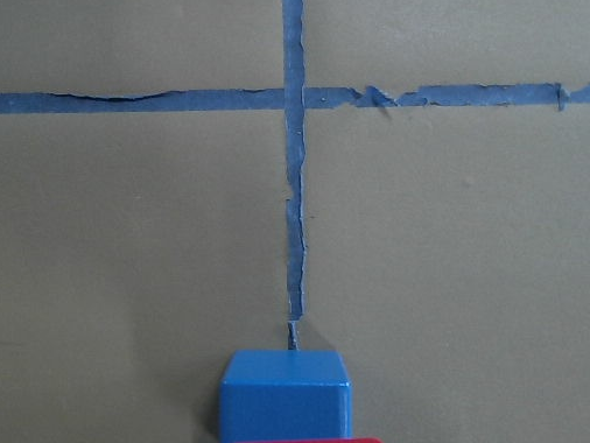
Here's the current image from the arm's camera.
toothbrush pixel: can't see any toothbrush
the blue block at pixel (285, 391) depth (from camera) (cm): 20.5
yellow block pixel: can't see any yellow block
